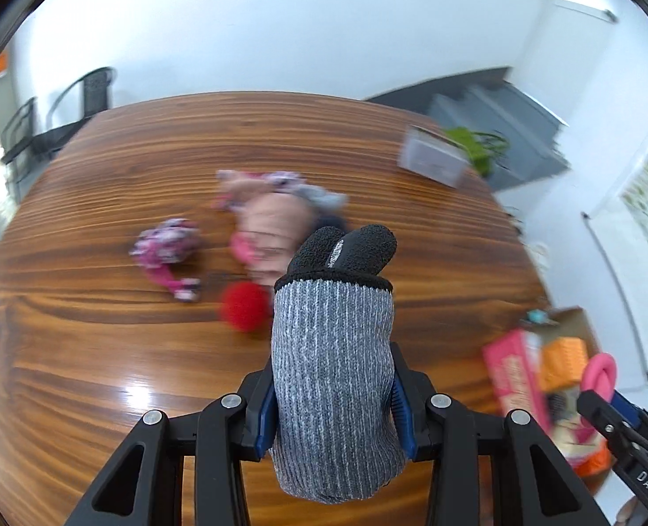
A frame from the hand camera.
additional distance the point at column 258, row 89 beyond the point at column 277, row 110	103.7 centimetres.
the point at column 519, row 103/the point at column 294, row 109 farther from lens	The point at column 519, row 103.
farther object (the point at column 367, row 241 | the point at column 335, row 104)	The point at column 335, row 104.
viewer distance to the point at column 235, row 358	21.4 centimetres.
Euclidean distance the point at column 277, row 110 to the point at column 294, row 109	3.7 centimetres.
